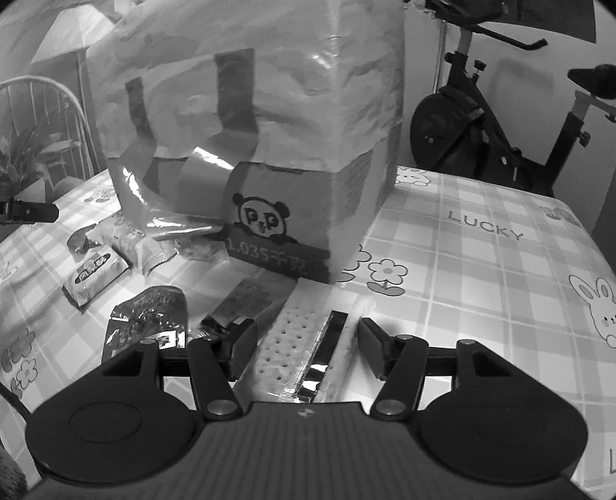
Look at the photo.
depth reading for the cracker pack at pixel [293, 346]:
13 centimetres.
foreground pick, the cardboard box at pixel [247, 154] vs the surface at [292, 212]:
The cardboard box at pixel [247, 154].
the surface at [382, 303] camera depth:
20 centimetres.
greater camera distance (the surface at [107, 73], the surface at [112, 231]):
The surface at [112, 231].
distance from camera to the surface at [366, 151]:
19 centimetres.
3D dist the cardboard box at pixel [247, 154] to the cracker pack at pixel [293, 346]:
11 centimetres.
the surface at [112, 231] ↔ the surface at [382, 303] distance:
26 centimetres.
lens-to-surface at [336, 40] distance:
11 centimetres.
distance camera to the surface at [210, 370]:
7 centimetres.
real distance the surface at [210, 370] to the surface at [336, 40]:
15 centimetres.
